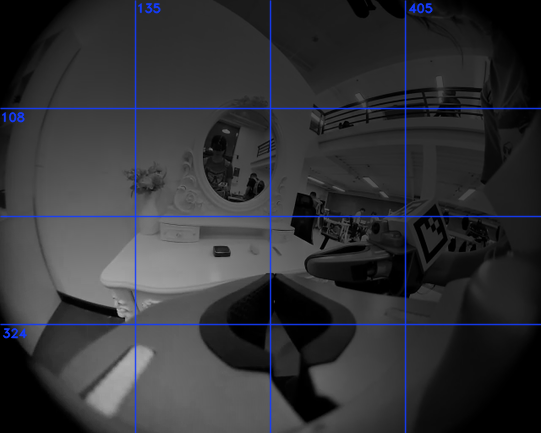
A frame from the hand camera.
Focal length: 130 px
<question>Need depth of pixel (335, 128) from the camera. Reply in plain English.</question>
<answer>Maybe 2.66 metres.</answer>
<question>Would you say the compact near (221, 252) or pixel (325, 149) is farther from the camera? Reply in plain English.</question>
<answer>It's pixel (325, 149).</answer>
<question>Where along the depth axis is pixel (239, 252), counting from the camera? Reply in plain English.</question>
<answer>0.55 metres.</answer>
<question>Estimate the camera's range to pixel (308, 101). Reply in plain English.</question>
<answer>Maybe 0.83 metres.</answer>
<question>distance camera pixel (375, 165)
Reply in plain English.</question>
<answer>2.87 metres, roughly.</answer>
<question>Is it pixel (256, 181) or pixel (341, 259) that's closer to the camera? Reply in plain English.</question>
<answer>Pixel (341, 259) is nearer.</answer>
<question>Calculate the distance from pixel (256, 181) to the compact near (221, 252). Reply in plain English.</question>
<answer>About 0.50 metres, straight-line.</answer>
